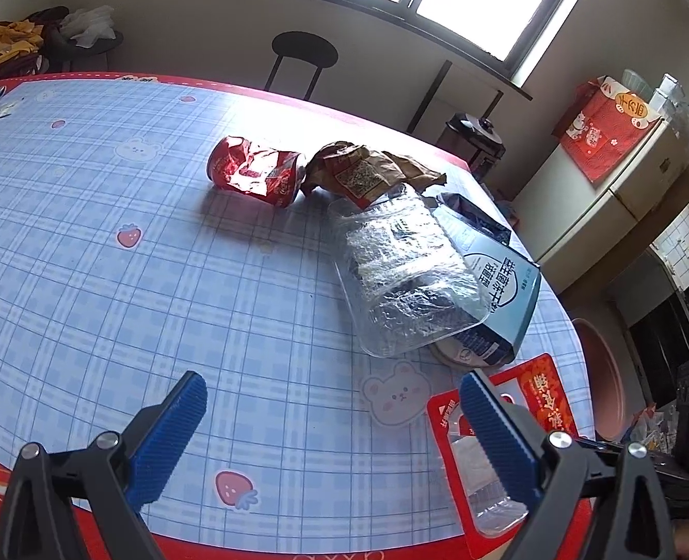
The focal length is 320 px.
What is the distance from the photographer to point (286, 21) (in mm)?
926

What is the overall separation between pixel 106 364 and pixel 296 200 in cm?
26.1

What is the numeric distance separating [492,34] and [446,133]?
28.94 inches

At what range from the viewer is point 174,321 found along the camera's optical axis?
0.222 metres

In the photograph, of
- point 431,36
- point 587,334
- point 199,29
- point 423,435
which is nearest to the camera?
point 423,435

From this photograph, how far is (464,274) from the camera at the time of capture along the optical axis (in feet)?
0.818

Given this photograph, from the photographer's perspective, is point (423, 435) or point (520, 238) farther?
point (520, 238)

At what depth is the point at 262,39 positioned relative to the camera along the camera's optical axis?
973 mm

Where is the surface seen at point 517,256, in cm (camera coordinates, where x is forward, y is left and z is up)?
(30.4, -18.5, 2.6)

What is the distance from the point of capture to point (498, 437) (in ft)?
0.258

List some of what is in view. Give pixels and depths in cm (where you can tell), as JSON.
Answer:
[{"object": "clear plastic tray", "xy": [401, 274]}, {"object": "black stool", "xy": [304, 58], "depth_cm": 93.5}, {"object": "blue checked tablecloth", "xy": [128, 290], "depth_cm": 21.9}, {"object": "crushed red can", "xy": [252, 173], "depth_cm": 30.5}, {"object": "brown wrapper", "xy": [365, 173], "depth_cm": 31.3}]

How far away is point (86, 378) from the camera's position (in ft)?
0.545

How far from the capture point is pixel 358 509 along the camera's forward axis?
187 millimetres

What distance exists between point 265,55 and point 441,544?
1476 millimetres

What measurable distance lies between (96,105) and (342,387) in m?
0.559

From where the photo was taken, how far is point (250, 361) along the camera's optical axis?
0.229 meters

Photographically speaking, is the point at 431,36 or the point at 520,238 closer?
the point at 431,36

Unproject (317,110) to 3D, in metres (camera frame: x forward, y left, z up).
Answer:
(0.531, 0.048, 0.316)
